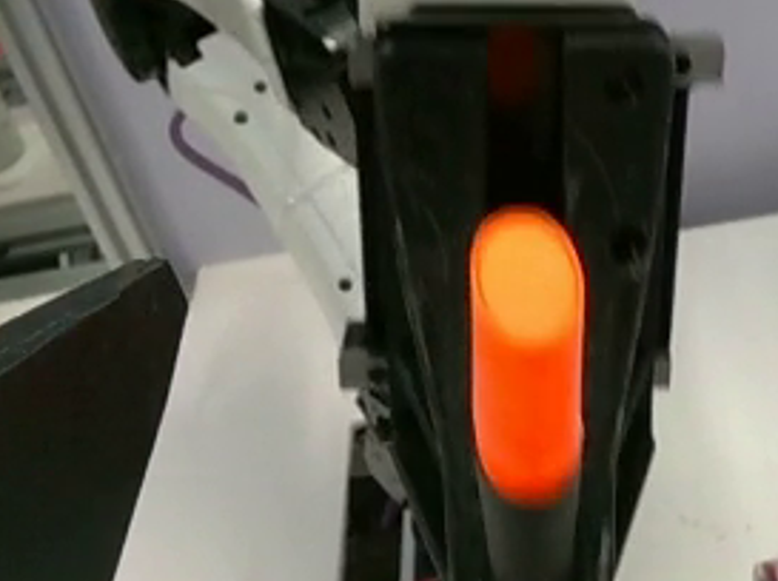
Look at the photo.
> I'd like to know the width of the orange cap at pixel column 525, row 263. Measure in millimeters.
16
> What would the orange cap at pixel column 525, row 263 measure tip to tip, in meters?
0.048
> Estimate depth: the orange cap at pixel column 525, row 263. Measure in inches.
6.6
